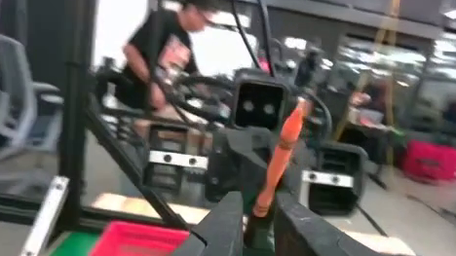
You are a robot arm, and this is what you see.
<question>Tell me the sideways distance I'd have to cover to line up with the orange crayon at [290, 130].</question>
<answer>Right: 1.7 centimetres</answer>
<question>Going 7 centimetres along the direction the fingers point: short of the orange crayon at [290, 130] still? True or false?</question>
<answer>False</answer>
